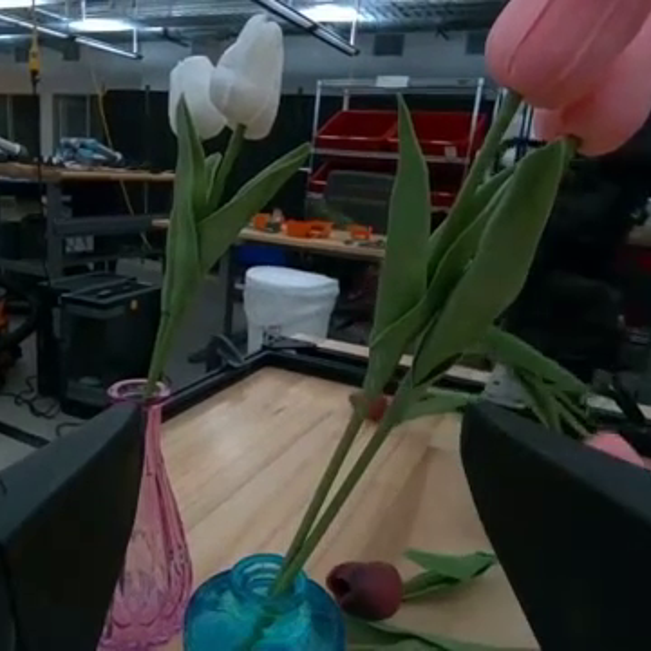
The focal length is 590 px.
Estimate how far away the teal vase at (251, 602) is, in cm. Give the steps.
True size ≈ 6.3 cm
Edge pixels: (190, 602), (331, 602)
Apparent size = 331 − 190 = 141 px
Depth = focal length × true size / apparent size = 590 × 6.3 / 141 = 26.4 cm
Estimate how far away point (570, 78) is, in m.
0.16
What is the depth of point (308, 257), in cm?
322.0
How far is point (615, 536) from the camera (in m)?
0.07
